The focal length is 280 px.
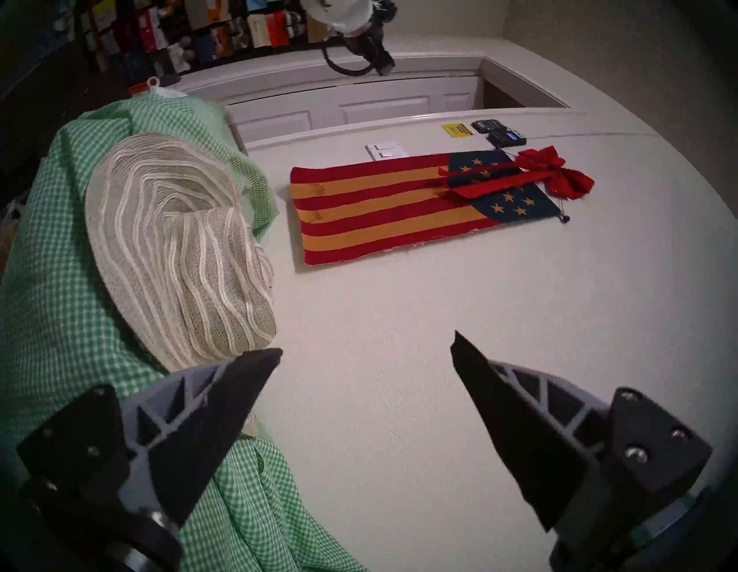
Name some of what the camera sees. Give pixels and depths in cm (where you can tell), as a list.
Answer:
- green-and-white checked cloth (47, 300)
- woven sun hat (180, 247): 28.6 cm

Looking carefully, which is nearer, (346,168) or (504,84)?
(346,168)

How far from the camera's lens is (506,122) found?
1.05 m

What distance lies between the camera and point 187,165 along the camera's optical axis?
32.2 centimetres

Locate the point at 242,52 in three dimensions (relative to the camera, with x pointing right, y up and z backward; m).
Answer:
(-0.759, 1.404, -1.497)

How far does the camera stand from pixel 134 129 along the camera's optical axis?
0.24m

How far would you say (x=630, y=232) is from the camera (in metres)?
0.71

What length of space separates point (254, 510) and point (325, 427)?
23.2cm

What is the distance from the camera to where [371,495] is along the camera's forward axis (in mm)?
389

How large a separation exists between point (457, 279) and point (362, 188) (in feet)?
1.21

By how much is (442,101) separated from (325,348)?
186.8 cm

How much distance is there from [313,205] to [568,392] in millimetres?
727

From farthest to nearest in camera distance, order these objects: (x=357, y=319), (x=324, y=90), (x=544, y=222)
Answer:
(x=324, y=90) > (x=544, y=222) > (x=357, y=319)

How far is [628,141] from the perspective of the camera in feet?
3.48

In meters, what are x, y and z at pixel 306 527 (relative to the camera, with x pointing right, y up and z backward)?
(-0.075, -0.316, -0.311)

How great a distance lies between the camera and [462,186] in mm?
781

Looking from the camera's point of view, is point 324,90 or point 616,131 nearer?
point 616,131

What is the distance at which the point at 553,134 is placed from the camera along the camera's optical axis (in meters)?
1.02
